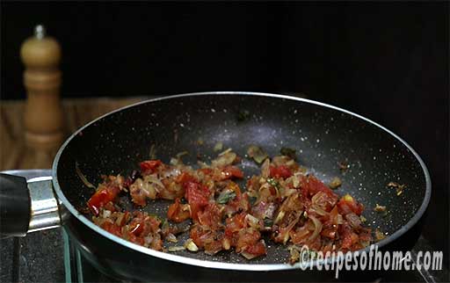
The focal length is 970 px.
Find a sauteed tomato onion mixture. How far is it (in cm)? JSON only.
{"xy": [232, 206], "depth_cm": 77.3}
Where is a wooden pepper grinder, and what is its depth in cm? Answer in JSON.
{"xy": [43, 91], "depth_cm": 113.0}
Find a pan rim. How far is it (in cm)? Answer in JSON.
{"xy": [215, 263], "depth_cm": 60.9}
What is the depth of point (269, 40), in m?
1.36
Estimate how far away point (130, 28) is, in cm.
128.9
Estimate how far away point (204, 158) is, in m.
0.86
